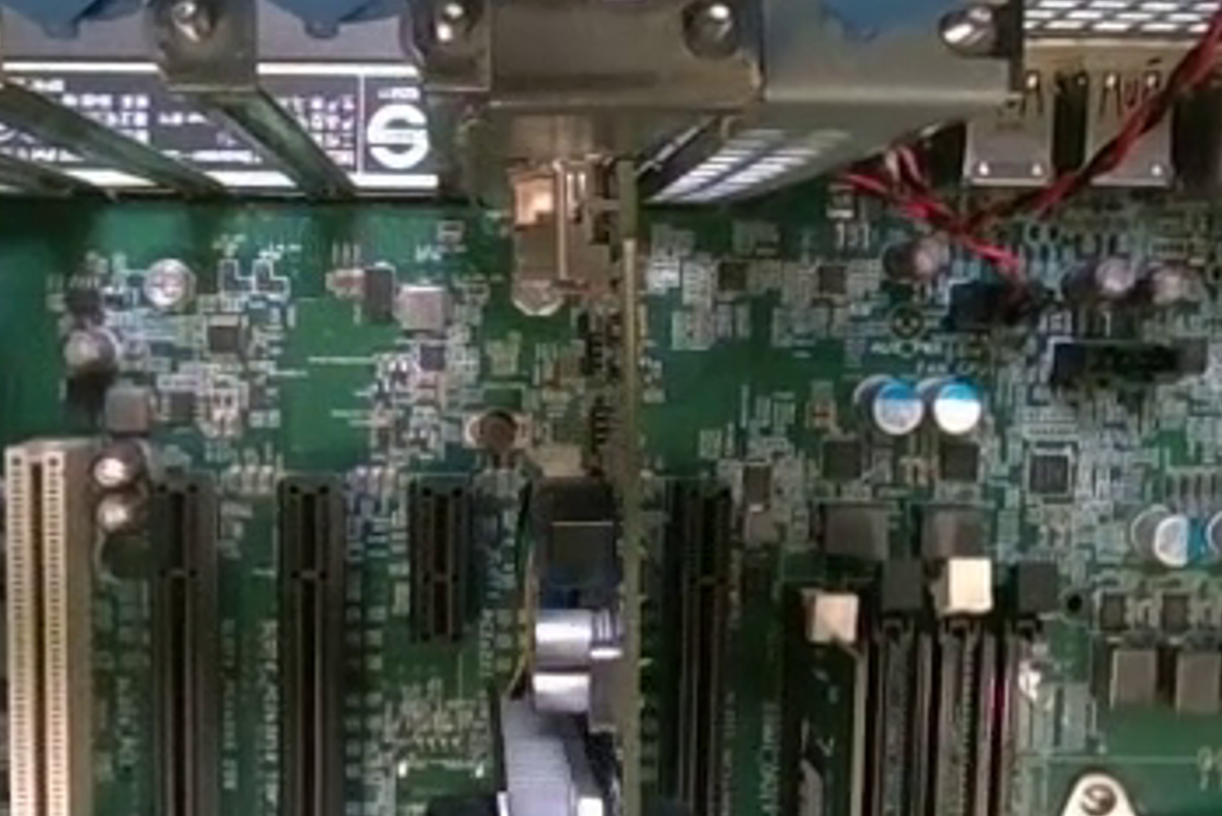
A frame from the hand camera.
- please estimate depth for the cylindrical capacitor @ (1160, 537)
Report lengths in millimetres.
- 212 mm
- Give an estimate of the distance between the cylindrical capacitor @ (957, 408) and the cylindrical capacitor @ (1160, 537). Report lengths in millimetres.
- 38 mm
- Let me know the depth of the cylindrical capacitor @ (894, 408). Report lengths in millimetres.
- 211 mm
